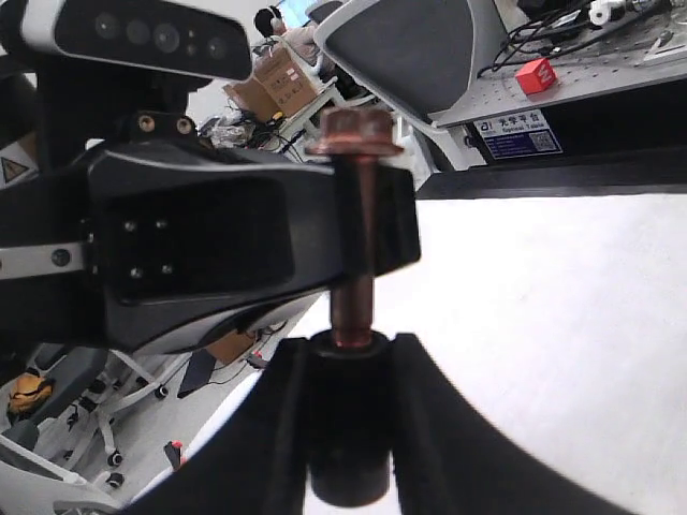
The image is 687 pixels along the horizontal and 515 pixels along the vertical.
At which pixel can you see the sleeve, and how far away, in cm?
(346, 430), 10.6 cm

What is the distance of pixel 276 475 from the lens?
7.8 cm

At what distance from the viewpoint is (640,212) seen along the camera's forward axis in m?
0.47

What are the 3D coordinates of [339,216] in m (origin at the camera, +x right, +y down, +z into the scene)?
(-0.002, -0.004, 0.103)

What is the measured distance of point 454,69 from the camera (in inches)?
47.03

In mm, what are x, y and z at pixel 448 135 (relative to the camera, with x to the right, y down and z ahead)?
(237, -233, 1247)

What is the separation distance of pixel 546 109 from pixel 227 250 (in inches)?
23.71

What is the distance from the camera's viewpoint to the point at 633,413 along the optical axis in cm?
33.0

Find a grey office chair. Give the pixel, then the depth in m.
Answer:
(408,48), 1.192 m

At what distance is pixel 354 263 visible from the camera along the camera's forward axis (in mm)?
104

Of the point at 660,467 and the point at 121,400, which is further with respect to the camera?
the point at 121,400

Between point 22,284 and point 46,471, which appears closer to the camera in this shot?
point 22,284

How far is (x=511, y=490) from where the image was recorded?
0.07 m

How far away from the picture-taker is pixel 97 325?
0.15m

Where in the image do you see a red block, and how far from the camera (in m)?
(534, 75), 0.653 m

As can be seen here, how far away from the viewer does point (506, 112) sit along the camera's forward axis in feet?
2.26

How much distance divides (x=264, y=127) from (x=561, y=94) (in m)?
1.73

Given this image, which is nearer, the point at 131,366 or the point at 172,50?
the point at 172,50

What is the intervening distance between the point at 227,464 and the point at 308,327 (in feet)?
2.00

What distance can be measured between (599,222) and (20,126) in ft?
1.52
